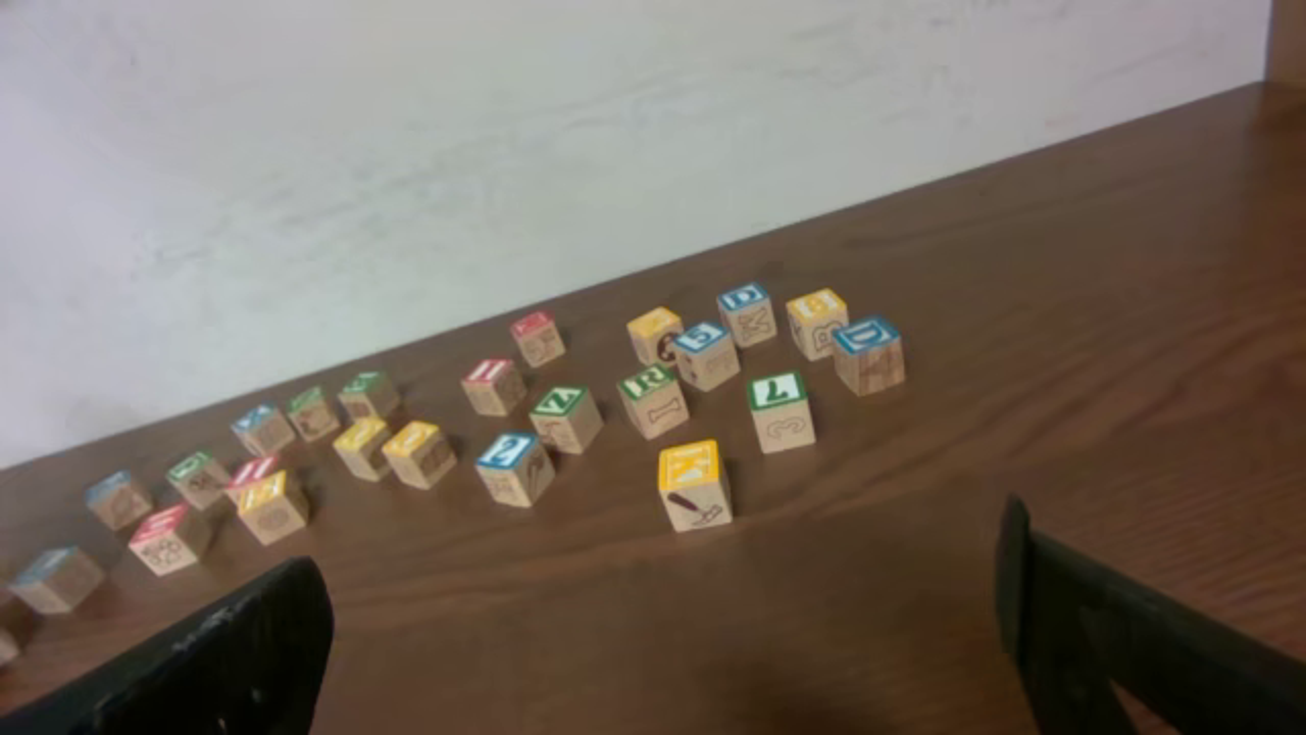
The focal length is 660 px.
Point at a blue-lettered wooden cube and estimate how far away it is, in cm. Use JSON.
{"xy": [868, 339], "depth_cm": 37.2}
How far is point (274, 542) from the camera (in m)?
0.43
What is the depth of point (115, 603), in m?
0.43
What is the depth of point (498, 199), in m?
0.58
